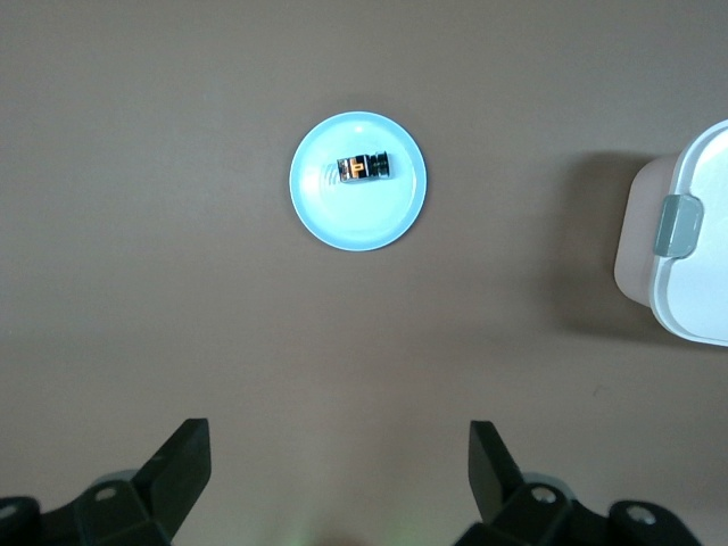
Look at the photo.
Prompt: What's the actual width across the blue plate @ (362, 215)? Round it.
Response: around 0.18 m

Prompt: Compute the depth of the blue plate @ (362, 215) in camera coordinates. Round it.
Response: around 0.61 m

